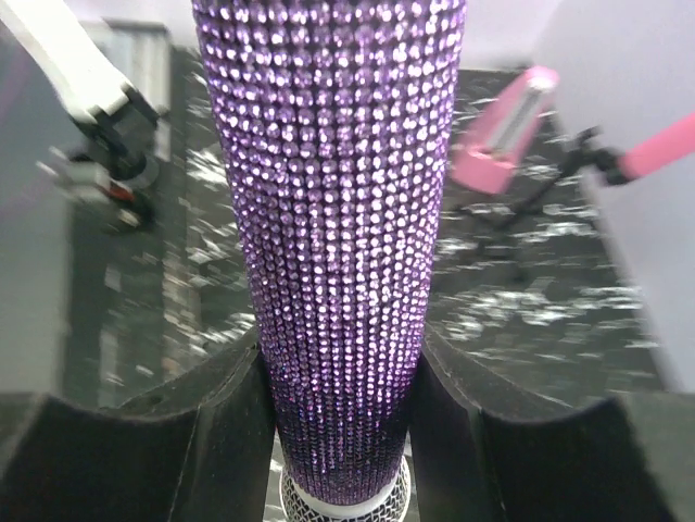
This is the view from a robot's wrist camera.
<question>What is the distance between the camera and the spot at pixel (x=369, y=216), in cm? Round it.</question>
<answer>7</answer>
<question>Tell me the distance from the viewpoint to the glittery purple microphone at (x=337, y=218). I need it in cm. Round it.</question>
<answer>7</answer>
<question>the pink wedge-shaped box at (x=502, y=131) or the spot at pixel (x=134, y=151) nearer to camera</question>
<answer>spot at pixel (x=134, y=151)</answer>
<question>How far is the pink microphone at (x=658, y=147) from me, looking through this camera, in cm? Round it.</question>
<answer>41</answer>
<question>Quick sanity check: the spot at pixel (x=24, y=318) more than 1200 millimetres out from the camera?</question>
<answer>No</answer>
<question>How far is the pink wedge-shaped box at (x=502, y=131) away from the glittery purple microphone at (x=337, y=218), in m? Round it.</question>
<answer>0.66</answer>
